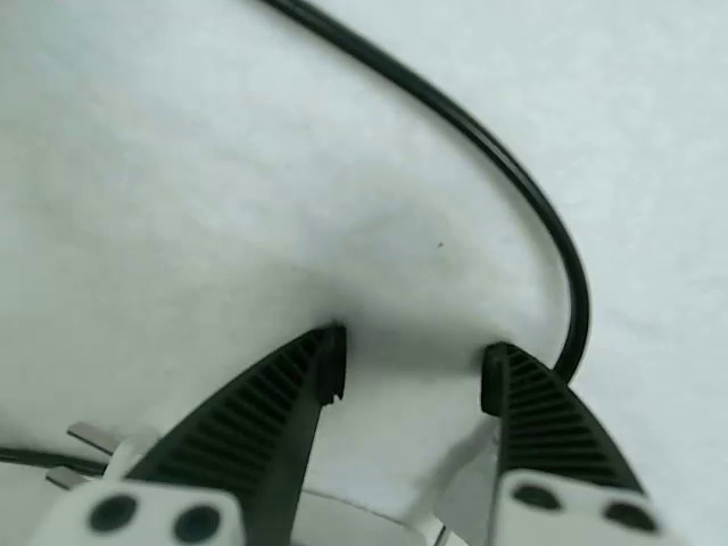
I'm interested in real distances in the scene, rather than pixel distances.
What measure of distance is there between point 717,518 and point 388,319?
0.500ft

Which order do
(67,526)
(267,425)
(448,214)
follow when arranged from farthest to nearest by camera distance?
(448,214)
(267,425)
(67,526)

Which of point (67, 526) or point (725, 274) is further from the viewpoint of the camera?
point (725, 274)

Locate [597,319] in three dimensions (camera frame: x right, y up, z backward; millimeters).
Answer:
(67, -15, -145)

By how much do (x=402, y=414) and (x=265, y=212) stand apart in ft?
0.282

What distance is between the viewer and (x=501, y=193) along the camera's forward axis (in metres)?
0.130

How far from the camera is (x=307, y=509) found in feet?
0.641

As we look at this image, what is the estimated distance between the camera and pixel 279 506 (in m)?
0.093

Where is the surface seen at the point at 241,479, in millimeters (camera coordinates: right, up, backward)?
(-19, -35, -84)

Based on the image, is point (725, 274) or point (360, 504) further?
point (360, 504)

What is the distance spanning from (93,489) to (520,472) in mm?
65

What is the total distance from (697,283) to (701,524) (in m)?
0.116

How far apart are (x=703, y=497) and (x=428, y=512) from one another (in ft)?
0.327

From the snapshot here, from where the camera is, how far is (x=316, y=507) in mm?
197

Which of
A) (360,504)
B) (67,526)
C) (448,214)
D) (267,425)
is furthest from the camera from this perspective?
(360,504)

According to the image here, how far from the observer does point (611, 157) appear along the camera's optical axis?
12.1 cm

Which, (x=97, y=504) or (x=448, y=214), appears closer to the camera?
(x=97, y=504)

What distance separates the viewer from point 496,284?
0.145 m

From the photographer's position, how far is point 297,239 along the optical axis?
0.462 feet

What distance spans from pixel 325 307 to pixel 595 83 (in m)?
0.090

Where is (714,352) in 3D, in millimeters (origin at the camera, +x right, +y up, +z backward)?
(102, -25, -148)

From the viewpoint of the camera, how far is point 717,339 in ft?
0.478

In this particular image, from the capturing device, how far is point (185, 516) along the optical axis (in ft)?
0.235
